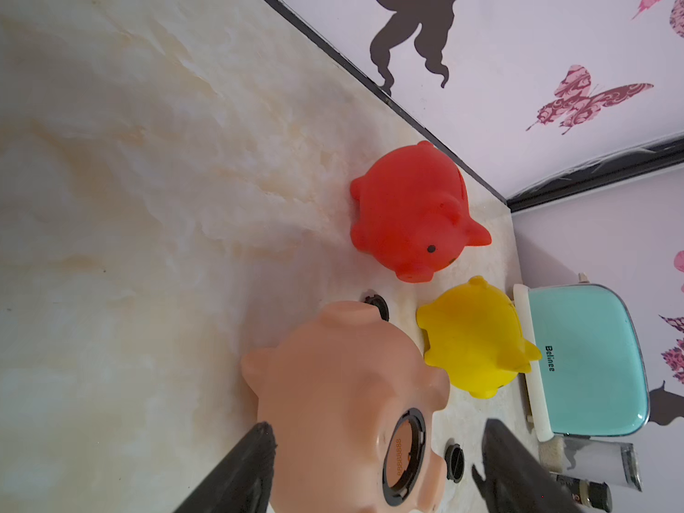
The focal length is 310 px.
Rebuilding this photo as paper cutout layers, should the red piggy bank at pixel (415, 227) be placed behind the peach-pink piggy bank at pixel (348, 388)?
yes
Using a depth slice that isolates whichever of the red piggy bank at pixel (415, 227) and the peach-pink piggy bank at pixel (348, 388) is nearer, would the slice contain the peach-pink piggy bank at pixel (348, 388)?
yes
Suppose an object were set at the exact midpoint of the yellow piggy bank at pixel (480, 348) and the peach-pink piggy bank at pixel (348, 388). Would it show up right of the yellow piggy bank at pixel (480, 348) in the image?
no
If y increases upward from the bottom of the image, is the y of the peach-pink piggy bank at pixel (348, 388) minus the y of the red piggy bank at pixel (415, 227) positive or negative?
negative
